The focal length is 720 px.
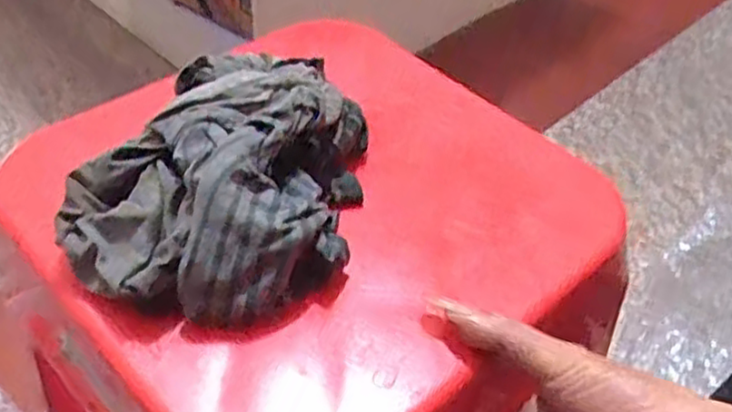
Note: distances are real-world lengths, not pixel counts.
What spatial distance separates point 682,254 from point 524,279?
0.71 meters

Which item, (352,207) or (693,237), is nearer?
(352,207)

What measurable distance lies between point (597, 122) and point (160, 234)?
1005 millimetres

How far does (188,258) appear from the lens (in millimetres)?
345

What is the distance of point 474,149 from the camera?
464 millimetres

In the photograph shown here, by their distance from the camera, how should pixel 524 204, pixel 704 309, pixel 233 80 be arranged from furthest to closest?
pixel 704 309, pixel 524 204, pixel 233 80

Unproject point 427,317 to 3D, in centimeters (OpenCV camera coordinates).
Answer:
(3.2, 5.8, 37.4)

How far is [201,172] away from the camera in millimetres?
353

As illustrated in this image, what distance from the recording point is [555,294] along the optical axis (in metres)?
0.40

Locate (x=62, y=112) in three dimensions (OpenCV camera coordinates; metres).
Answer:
(-0.503, -0.156, 1.197)

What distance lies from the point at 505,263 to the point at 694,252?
2.371ft

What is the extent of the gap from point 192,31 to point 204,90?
2.941ft

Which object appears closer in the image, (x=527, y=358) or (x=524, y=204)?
(x=527, y=358)

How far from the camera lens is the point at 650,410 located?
311mm

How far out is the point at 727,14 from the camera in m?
1.45

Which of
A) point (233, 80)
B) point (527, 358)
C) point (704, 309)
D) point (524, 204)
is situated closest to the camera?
point (527, 358)

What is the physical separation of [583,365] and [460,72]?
183.4 cm

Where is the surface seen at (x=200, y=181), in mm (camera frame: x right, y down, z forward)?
(-80, -12, 350)

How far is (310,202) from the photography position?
15.01 inches

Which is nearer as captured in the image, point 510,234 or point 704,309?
point 510,234

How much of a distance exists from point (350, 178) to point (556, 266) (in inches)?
5.03

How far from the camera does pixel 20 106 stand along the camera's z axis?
1.18 meters

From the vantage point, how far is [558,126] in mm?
1211
